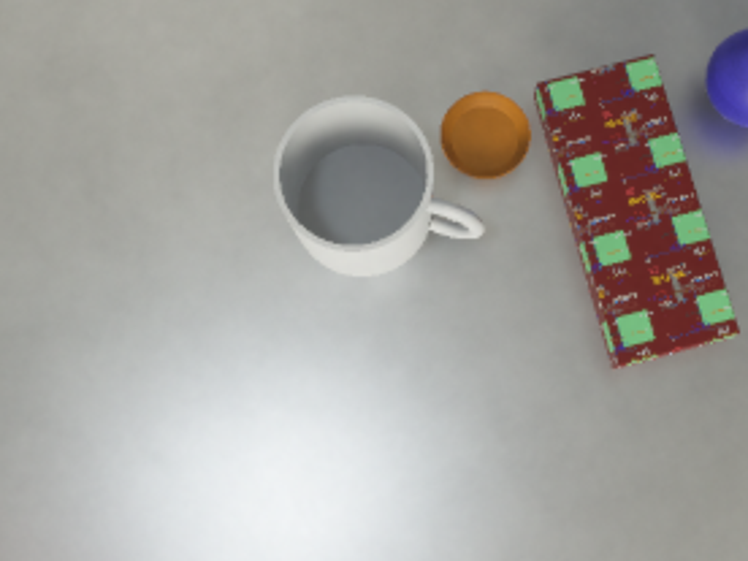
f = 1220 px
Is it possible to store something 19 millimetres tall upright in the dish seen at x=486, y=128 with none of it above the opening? no
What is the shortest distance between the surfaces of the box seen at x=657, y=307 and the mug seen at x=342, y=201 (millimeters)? 64
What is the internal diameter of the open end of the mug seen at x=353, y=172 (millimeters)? 89
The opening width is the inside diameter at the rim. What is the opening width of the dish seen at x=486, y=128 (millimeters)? 60
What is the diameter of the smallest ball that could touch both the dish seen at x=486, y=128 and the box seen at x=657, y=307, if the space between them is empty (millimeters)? 10
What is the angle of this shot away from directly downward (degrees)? 9
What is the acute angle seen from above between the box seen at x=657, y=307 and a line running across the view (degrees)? 76
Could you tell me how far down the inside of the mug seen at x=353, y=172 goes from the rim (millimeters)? 95
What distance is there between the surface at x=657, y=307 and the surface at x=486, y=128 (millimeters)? 171
